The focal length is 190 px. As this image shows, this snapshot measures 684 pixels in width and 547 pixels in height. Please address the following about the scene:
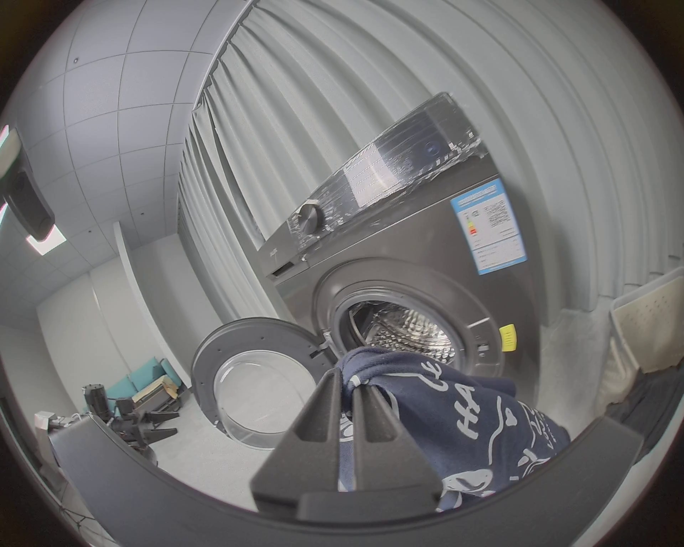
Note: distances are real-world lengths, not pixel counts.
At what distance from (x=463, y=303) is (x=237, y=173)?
1.67 m

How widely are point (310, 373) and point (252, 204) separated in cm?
129.0

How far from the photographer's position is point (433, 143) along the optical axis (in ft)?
0.61

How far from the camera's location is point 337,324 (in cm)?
46.3

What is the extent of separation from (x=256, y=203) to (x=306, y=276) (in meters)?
1.13

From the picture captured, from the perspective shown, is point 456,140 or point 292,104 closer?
point 456,140

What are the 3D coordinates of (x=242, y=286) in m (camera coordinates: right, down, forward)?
(-0.999, 0.138, 1.699)

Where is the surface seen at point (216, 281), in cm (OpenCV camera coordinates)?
(-167.2, 11.4, 216.0)

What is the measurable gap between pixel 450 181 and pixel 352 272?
238mm

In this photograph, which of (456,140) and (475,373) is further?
(475,373)

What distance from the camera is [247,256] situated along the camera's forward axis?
1.39 metres

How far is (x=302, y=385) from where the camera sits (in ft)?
1.55

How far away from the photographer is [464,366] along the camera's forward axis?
296 millimetres

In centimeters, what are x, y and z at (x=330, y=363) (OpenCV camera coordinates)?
(-3.6, 26.0, 50.1)

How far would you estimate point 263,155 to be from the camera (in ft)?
3.48

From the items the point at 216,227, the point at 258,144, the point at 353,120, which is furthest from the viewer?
the point at 216,227

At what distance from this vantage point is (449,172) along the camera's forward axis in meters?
0.19

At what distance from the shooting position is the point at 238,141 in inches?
44.41

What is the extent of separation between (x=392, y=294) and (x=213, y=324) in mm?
4194

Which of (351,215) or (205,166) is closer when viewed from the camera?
(351,215)

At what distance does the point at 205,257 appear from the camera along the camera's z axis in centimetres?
208.2

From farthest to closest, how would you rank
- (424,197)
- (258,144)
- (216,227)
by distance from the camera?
(216,227), (258,144), (424,197)

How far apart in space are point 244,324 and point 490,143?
606mm
